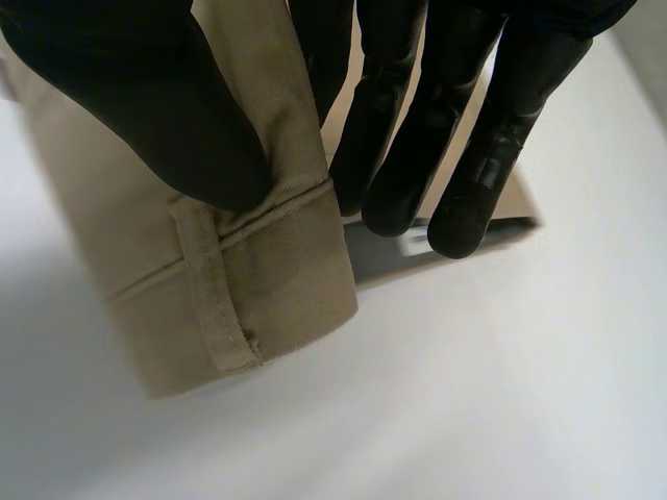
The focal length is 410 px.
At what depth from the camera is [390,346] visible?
22.2 centimetres

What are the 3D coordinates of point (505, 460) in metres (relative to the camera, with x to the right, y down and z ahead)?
(0.103, 0.125, 0.237)

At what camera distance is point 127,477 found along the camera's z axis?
0.489 feet

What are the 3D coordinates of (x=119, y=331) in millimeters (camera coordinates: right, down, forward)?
(-83, 34, 161)

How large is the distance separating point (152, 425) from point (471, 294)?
20.0 centimetres

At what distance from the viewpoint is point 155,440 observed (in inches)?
6.14

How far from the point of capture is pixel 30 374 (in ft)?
0.475

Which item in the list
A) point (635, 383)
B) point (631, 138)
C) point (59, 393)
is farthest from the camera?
point (631, 138)

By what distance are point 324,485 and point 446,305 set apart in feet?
0.414

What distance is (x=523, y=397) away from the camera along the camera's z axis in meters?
0.262

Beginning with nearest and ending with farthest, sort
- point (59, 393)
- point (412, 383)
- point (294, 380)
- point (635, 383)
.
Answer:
point (59, 393)
point (294, 380)
point (412, 383)
point (635, 383)

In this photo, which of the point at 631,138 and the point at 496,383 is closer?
the point at 496,383

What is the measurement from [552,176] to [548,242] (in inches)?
3.07

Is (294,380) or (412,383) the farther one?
(412,383)

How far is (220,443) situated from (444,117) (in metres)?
0.149

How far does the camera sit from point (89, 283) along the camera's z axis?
0.161 metres

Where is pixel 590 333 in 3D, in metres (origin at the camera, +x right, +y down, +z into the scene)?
(0.208, 0.070, 0.324)

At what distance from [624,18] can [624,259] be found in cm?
43.8

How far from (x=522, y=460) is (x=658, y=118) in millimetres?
606

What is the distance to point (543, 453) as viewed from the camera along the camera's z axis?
10.04 inches

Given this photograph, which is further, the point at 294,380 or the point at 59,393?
the point at 294,380

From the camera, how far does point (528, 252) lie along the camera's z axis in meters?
0.317

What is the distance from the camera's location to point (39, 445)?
140mm
